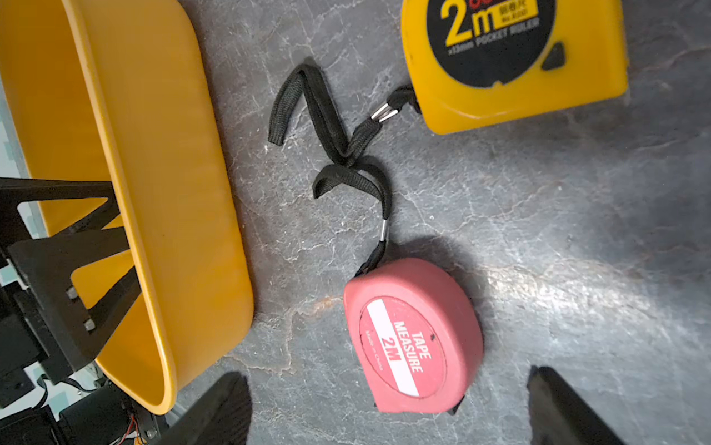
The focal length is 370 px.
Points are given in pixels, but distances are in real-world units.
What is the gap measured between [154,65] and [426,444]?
0.230 metres

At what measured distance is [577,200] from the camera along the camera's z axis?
4.60 inches

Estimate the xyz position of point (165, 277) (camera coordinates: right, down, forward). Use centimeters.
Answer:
(-9.6, 2.5, 20.4)

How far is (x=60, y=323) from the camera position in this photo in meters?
0.199

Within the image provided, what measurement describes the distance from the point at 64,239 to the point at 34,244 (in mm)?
11

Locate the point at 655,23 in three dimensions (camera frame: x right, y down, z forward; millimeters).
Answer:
(81, -50, 91)

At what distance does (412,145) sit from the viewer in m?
0.151

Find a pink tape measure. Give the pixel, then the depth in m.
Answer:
(410, 337), 0.155 m

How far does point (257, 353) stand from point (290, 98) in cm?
18.1

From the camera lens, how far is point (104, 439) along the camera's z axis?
483 mm

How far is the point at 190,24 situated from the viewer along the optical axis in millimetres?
218

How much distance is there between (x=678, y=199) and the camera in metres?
0.099

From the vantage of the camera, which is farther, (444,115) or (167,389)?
(167,389)

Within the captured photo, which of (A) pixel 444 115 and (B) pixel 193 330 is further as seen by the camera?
(B) pixel 193 330

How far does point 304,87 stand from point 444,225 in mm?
87

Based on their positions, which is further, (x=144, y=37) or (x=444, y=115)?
(x=144, y=37)

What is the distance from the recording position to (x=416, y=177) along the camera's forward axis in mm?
155

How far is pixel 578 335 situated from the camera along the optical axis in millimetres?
130
